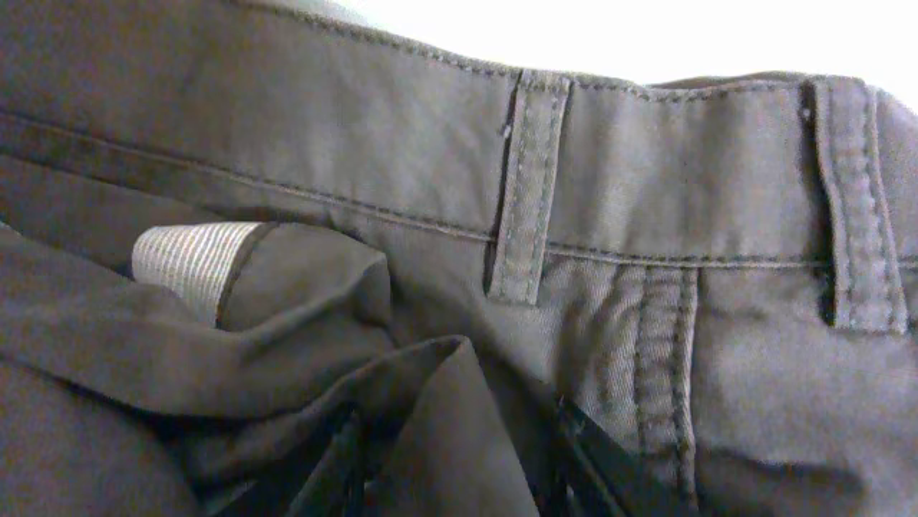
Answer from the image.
Q: would 0.01 meters of forward travel leave the gripper short of the garment seen at (518, 237)
A: Yes
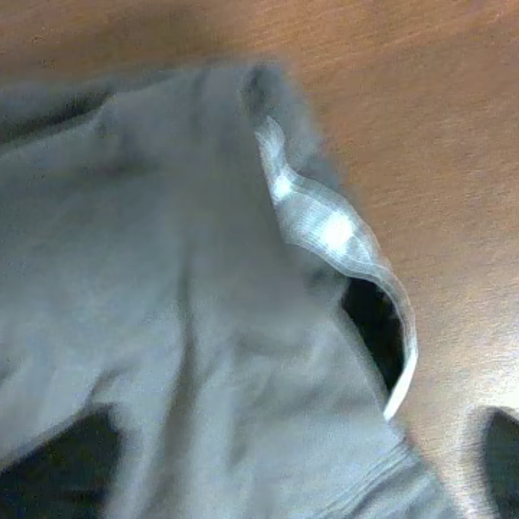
Q: would 0.2 meters of forward travel leave the gripper short of the grey garment seen at (80, 276)
A: No
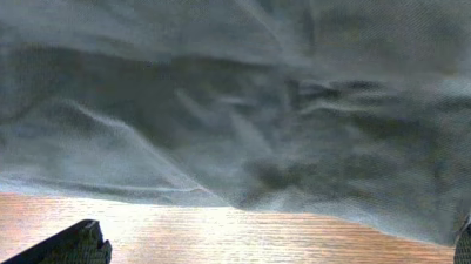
Q: would 0.1 meters of forward travel leave the gripper short of the grey-olive garment seen at (256, 51)
A: No
